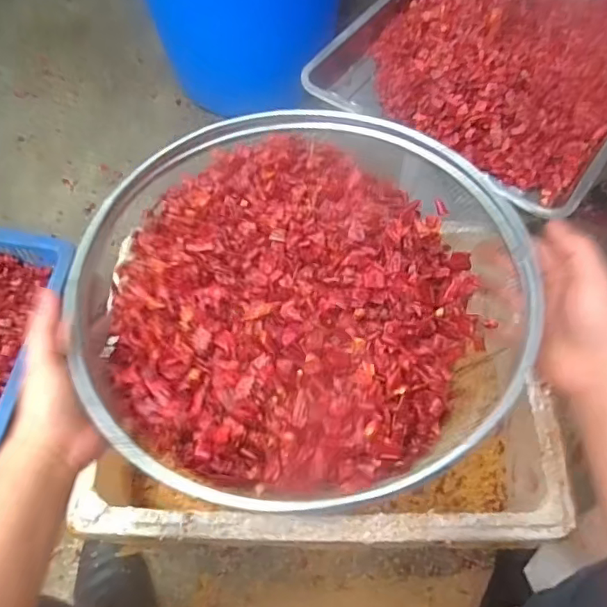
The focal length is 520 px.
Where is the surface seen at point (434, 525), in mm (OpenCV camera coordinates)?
(151, 257, 603)

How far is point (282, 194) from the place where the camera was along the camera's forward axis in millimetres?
511

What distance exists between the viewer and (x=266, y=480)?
0.38m

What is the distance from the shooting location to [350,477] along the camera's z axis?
1.247ft

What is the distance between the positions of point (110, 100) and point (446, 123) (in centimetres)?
90.2

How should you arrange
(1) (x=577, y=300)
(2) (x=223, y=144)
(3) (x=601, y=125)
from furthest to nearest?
(3) (x=601, y=125), (2) (x=223, y=144), (1) (x=577, y=300)

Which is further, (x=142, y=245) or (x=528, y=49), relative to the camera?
(x=528, y=49)

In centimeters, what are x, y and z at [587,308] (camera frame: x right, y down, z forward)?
(21.0, 0.4, 38.9)

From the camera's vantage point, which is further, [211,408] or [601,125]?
[601,125]

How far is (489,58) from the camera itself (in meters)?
0.70

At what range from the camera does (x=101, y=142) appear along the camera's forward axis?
1.24m

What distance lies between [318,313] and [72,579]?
71.4 cm

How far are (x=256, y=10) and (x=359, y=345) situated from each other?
0.97 m

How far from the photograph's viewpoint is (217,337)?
1.435ft

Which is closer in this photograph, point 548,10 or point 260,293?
point 260,293

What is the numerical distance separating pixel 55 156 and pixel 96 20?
0.46 meters

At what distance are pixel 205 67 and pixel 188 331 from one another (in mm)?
933

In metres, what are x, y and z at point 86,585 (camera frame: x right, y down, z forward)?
(-0.334, 0.435, 0.799)

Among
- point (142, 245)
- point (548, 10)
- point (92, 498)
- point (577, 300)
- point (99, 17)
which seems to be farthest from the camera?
point (99, 17)

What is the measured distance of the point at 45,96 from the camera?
130.3 centimetres

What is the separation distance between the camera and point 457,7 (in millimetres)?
747

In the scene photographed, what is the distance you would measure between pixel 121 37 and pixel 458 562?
1.47m

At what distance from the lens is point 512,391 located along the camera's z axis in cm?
36.6
